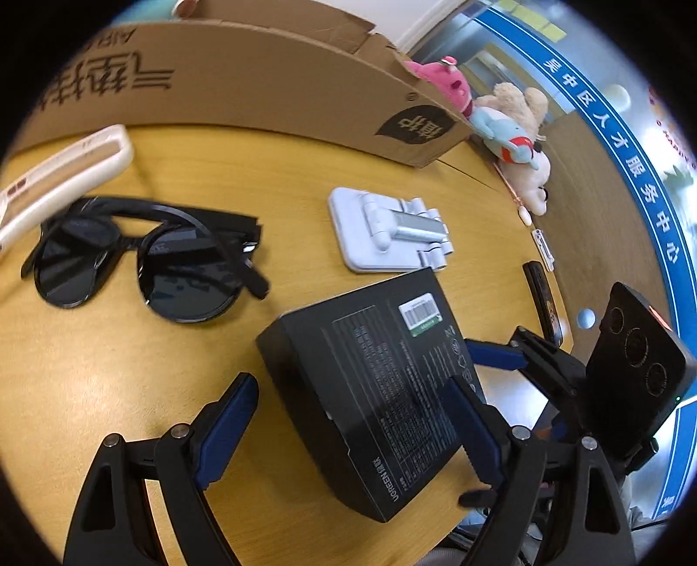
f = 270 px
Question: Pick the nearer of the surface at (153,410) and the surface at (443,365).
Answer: The surface at (153,410).

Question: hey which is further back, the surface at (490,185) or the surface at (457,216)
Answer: The surface at (490,185).

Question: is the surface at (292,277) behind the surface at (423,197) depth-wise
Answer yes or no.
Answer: No.

